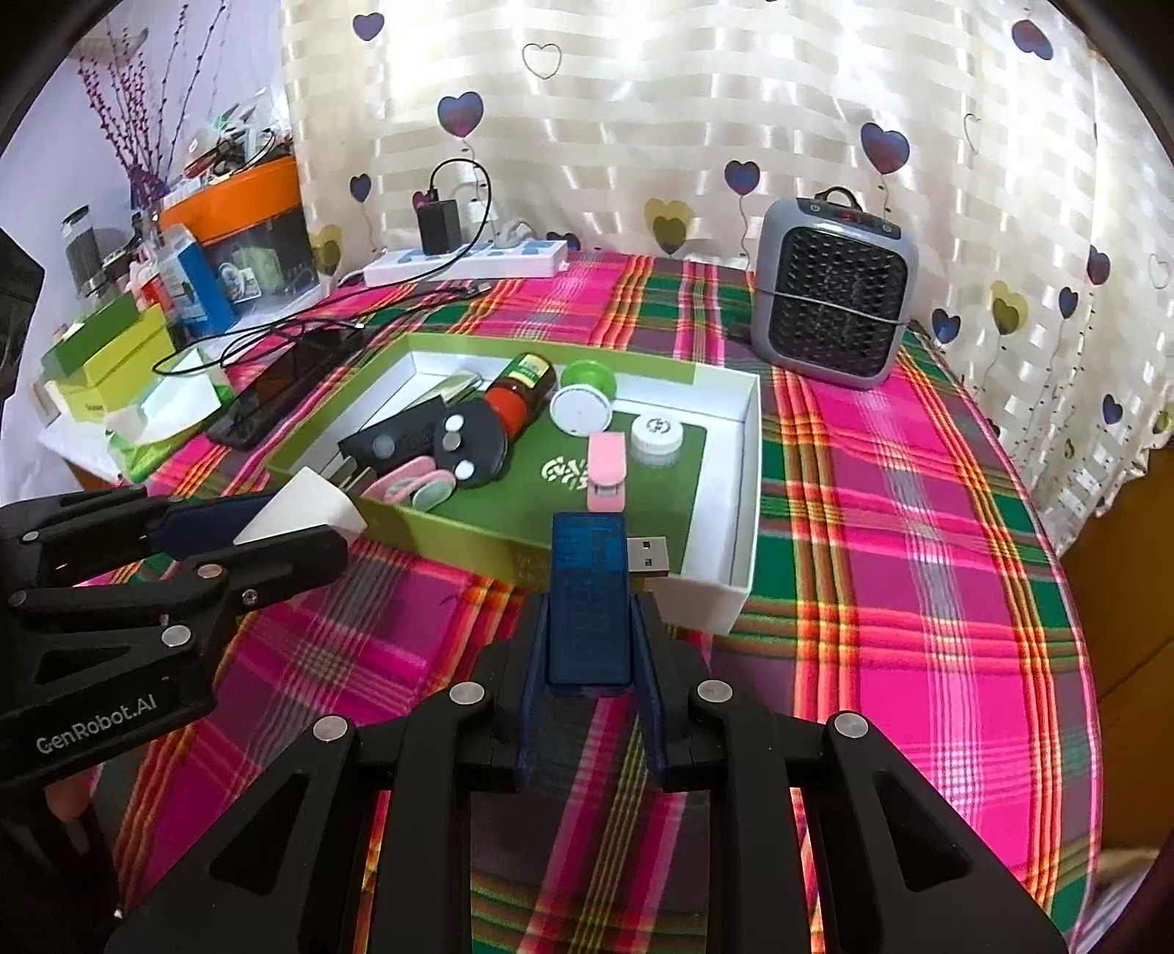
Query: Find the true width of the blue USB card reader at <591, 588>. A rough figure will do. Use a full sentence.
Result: The estimated width of the blue USB card reader at <591, 588> is 2 centimetres.
